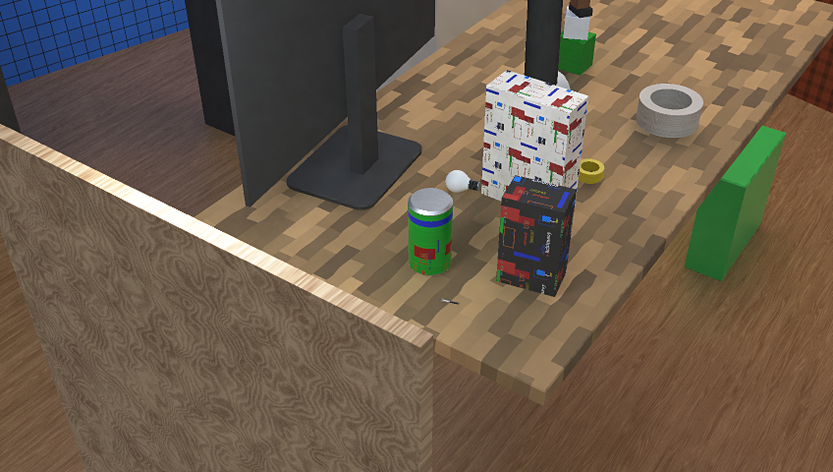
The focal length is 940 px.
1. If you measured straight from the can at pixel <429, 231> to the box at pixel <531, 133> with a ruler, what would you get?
Roughly 0.24 m
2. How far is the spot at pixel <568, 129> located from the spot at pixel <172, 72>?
Roughly 2.70 m
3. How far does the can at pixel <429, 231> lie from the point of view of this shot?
Roughly 1.36 m
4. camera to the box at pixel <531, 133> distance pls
Roughly 1.45 m
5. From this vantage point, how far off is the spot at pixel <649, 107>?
Roughly 1.71 m
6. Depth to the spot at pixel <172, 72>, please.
Roughly 3.77 m
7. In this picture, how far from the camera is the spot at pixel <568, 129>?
Roughly 1.41 m
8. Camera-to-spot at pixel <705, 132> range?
Roughly 1.74 m
